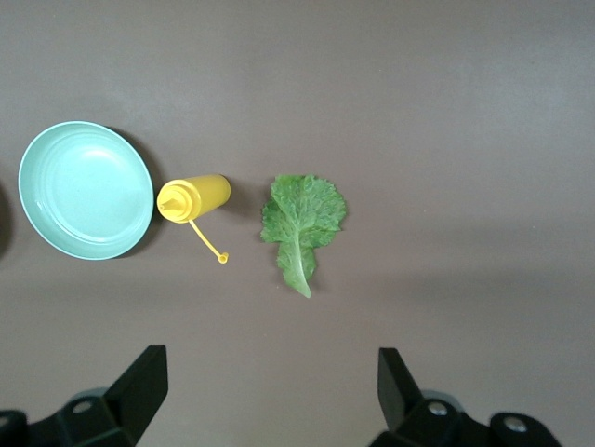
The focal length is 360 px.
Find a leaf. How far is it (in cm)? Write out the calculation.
Pixel: (304, 211)
Opposite edges: (279, 266), (318, 178)
Size in pixels = sqrt((318 - 279)^2 + (266 - 178)^2) = 96 px
True size ≈ 13.8 cm
Distance = focal length * true size / size in pixels = 360 * 13.8 / 96 = 51.8 cm
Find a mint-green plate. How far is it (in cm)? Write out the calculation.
Pixel: (85, 188)
Opposite edges: (34, 139), (137, 241)
Size in pixels = sqrt((137 - 34)^2 + (241 - 139)^2) = 145 px
True size ≈ 19.8 cm
Distance = focal length * true size / size in pixels = 360 * 19.8 / 145 = 49.2 cm
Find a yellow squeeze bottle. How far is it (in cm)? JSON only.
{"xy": [184, 199], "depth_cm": 37.5}
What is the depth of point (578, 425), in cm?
56.6
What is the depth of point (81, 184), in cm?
52.9
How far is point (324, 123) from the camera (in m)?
0.496
